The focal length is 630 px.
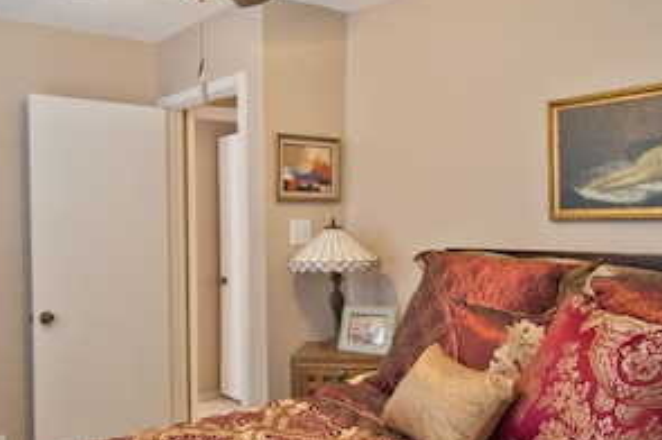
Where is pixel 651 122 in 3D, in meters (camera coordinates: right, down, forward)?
(1.06, -0.32, 2.20)

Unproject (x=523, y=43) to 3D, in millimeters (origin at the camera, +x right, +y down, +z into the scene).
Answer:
(745, -687, 2552)

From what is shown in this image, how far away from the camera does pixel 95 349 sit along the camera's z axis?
3.25m

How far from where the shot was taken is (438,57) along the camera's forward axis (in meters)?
2.84

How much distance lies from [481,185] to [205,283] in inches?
105

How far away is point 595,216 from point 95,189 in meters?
2.39

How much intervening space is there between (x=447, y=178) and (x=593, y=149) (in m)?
0.64

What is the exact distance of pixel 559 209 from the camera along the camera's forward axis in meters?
2.43

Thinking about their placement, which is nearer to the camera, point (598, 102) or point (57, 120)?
point (598, 102)

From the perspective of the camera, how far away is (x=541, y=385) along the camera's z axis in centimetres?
156

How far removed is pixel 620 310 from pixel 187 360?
104 inches

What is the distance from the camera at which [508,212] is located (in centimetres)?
260

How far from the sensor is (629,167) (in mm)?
2252

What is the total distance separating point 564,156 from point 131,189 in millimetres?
2192

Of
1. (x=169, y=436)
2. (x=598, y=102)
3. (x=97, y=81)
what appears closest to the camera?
(x=169, y=436)

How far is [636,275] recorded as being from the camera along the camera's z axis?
1.81 metres

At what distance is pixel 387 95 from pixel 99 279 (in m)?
1.76

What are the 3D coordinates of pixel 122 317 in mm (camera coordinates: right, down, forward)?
(-1140, 531, 3355)

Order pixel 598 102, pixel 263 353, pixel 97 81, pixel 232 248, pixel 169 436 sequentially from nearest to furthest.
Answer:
pixel 169 436
pixel 598 102
pixel 263 353
pixel 97 81
pixel 232 248

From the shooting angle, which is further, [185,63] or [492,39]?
[185,63]

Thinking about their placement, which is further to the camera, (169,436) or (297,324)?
(297,324)

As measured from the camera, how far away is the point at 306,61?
311cm

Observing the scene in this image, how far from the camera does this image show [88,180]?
3258 mm
